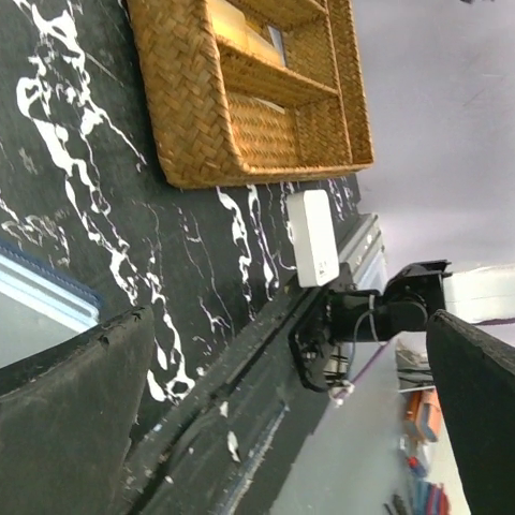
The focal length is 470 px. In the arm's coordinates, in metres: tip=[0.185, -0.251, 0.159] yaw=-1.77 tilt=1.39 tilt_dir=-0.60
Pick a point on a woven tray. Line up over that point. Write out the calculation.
Woven tray: pixel (321, 131)
Spot straight below the gripper: (26, 333)
Gap right in the image ≈ 0.302 m
Gap up in the image ≈ 0.256 m
Image right, in the arm's axes = (cos(yaw), sin(yaw)) = (cos(-1.77), sin(-1.77)) = (-0.198, -0.980)
Image up, in the arm's axes = (-sin(yaw), cos(yaw)) = (0.980, -0.198)
Move = gap right · image right + gap up · image up = 0.302 · (-0.198, -0.980) + 0.256 · (0.980, -0.198) = (0.191, -0.347) m
New position = tip + move = (0.185, -0.251) + (0.191, -0.347) = (0.376, -0.598) m
Length of the move = √(0.191² + (-0.347)²) = 0.396 m
Lined up before moving (within 0.02 m)? 0.396 ≥ 0.02, so no
